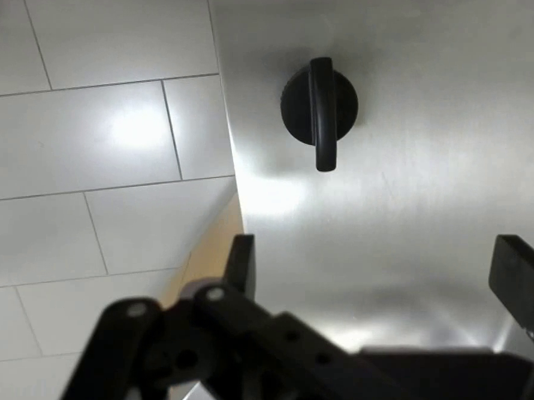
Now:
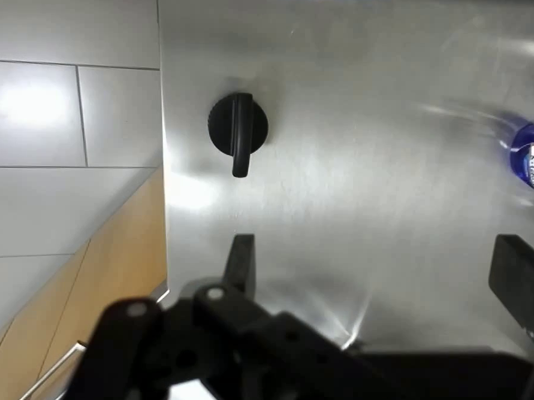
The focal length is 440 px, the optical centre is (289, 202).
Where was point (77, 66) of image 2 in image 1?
[162, 81]
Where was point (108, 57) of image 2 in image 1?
[190, 67]
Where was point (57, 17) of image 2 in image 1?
[139, 34]
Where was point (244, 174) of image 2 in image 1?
[331, 167]
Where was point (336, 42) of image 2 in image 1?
out of view
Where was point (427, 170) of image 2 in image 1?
out of view
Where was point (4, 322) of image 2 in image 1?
hidden
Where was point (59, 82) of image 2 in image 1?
[147, 99]
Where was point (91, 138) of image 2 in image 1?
[183, 150]
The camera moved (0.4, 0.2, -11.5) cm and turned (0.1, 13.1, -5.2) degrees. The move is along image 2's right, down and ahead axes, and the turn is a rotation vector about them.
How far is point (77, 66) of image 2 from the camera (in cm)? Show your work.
In image 1: (162, 81)
Lens distortion: small
With the camera's turn undone = (162, 81) rotated by (-0.1, -13.1, 5.2) degrees = (57, 53)
Parallax in x = 57 − 77 = -20 px
Pixels from centre = 57 − 289 = -232 px
Depth = (focal length × move right − pixels from centre × move ahead) / parallax = (440 × 0.4 − (-232) × (-11.5)) / (-20) = (176 − 2668) / (-20) = -2492 / (-20) = 124.6 cm
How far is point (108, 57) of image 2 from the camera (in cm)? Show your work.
In image 1: (190, 67)
Lens distortion: small
With the camera's turn undone = (190, 67) rotated by (-0.1, -13.1, 5.2) degrees = (91, 43)
Parallax in x = 91 − 108 = -17 px
Pixels from centre = 91 − 289 = -198 px
Depth = (focal length × move right − pixels from centre × move ahead) / parallax = (440 × 0.4 − (-198) × (-11.5)) / (-17) = (176 − 2277) / (-17) = -2101 / (-17) = 123.6 cm
